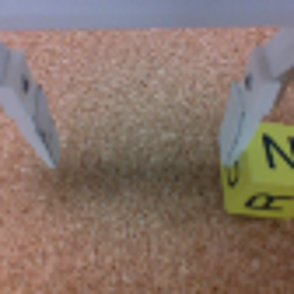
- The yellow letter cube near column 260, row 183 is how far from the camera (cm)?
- Approximately 16.2 cm
